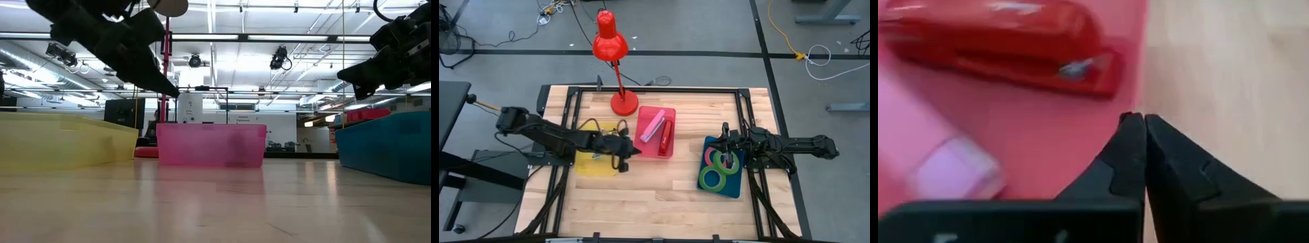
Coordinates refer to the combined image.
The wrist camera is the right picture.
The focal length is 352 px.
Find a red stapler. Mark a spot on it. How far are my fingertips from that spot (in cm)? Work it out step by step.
Where the fingertips would meet: at (1146, 133), depth: about 11.0 cm
Red stapler: at (998, 41), depth: about 22.1 cm
Ahead = object depth - fingertip depth = 22.1 - 11.0 = 11.1 cm
Right of the fingertips: about -8.3 cm
Down from the fingertips: about -3.8 cm
Total distance = sqrt(ahead^2 + right^2 + down^2) = sqrt(11.1^2 + (-8.3)^2 + (-3.8)^2) = 14.4 cm
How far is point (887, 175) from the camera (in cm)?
22.4
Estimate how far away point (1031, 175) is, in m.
0.22
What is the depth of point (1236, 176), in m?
0.07
